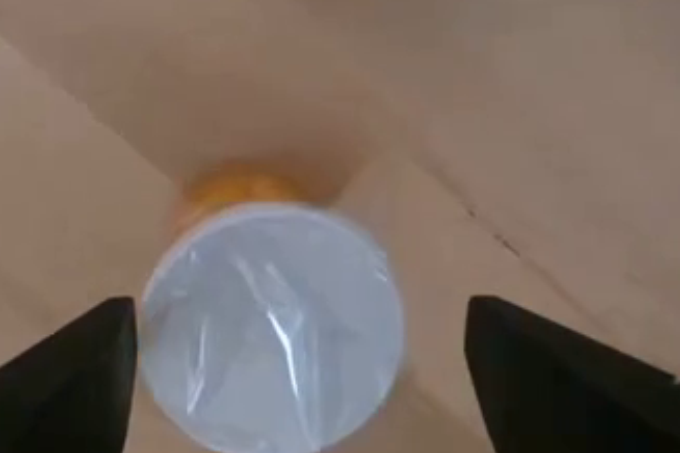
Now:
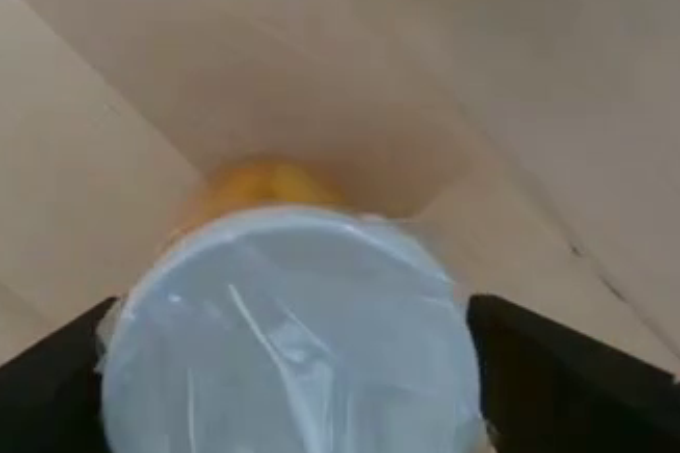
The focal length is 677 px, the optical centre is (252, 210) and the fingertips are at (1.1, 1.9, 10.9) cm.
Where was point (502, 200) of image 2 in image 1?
[410, 175]
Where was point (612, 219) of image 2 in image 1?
[499, 186]
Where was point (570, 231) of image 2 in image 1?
[467, 198]
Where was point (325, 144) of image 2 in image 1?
[265, 142]
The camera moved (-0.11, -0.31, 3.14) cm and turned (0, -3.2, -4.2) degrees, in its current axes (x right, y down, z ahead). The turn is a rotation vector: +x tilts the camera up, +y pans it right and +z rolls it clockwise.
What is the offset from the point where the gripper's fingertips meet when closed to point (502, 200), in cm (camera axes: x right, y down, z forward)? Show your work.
Same point in image 1: (410, 175)
Lens distortion: small
Corrected for the turn = (410, 175) rotated by (0, 3.2, 4.2) degrees = (453, 188)
Shift in x = 453 − 502 = -49 px
Pixels from centre = 453 − 252 = 201 px
Depth = (focal length × move right − pixels from centre × move ahead) ÷ shift = (677 × (-0.11) − 201 × 3.14) ÷ (-49) = (-74.47 − 631.14) ÷ (-49) = -705.61 ÷ (-49) = 14.4 cm
Right of the camera = (x − centre x) × depth ÷ focal length = (502 − 252) × 14.4 ÷ 677 = 5.3 cm
Down from the camera = (y − centre y) × depth ÷ focal length = (200 − 210) × 14.4 ÷ 677 = -0.2 cm
Offset = (right, down, depth) − fingertips = (5.3, -0.2, 14.4) − (1.1, 1.9, 10.9) = (4.2, -2.1, 3.5) cm
Between the fingers? no
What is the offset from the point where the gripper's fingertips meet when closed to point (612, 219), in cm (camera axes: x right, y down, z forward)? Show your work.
Same point in image 1: (499, 186)
Lens distortion: small
Corrected for the turn = (499, 186) rotated by (0, 3.2, 4.2) degrees = (544, 205)
Shift in x = 544 − 612 = -68 px
Pixels from centre = 544 − 252 = 292 px
Depth = (focal length × move right − pixels from centre × move ahead) ÷ shift = (677 × (-0.11) − 292 × 3.14) ÷ (-68) = (-74.47 − 916.88) ÷ (-68) = -991.35 ÷ (-68) = 14.6 cm
Right of the camera = (x − centre x) × depth ÷ focal length = (612 − 252) × 14.6 ÷ 677 = 7.8 cm
Down from the camera = (y − centre y) × depth ÷ focal length = (219 − 210) × 14.6 ÷ 677 = 0.2 cm
Offset = (right, down, depth) − fingertips = (7.8, 0.2, 14.6) − (1.1, 1.9, 10.9) = (6.7, -1.7, 3.7) cm
Between the fingers? no
